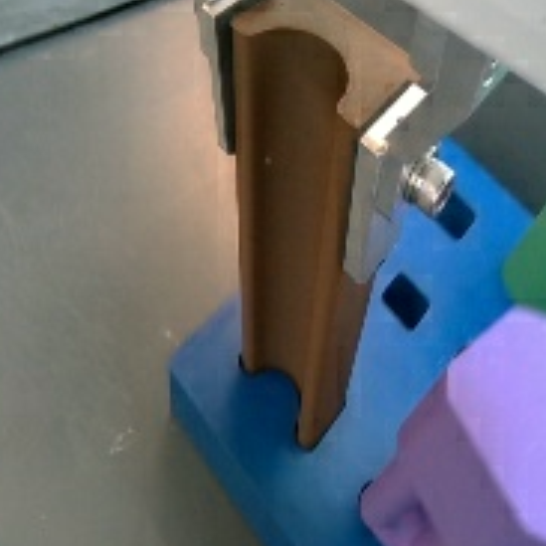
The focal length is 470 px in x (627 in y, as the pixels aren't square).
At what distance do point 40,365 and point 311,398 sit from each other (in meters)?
0.168

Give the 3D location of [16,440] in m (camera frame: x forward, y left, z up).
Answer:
(0.250, 0.137, -0.067)

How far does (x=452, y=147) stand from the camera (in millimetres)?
327

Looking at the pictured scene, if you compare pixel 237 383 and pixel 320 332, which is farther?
pixel 237 383

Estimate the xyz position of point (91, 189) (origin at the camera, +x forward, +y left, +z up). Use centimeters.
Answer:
(32.6, 12.7, 4.4)

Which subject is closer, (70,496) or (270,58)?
(270,58)

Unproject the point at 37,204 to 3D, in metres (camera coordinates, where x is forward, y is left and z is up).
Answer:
(0.314, 0.158, 0.035)

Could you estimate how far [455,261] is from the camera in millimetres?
283

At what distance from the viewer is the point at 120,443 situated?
0.257 metres

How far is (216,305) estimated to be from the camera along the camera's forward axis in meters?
0.302

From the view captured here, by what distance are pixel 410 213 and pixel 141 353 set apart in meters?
0.178

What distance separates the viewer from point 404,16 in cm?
39.9

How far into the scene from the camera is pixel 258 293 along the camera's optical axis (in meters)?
0.194

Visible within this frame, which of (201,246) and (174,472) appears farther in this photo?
(201,246)

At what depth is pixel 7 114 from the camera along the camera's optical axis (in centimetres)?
34.3

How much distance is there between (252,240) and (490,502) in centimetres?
10.0

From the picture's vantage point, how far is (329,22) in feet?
0.418

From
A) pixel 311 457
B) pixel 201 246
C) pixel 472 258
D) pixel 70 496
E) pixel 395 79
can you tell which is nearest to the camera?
pixel 395 79

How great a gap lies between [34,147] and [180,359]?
191mm

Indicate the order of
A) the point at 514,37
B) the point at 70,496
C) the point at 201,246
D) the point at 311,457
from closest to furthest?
1. the point at 514,37
2. the point at 311,457
3. the point at 70,496
4. the point at 201,246

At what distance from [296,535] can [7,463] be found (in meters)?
0.156

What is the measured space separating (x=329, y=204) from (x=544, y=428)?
0.251 ft

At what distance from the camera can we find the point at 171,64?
0.392 m
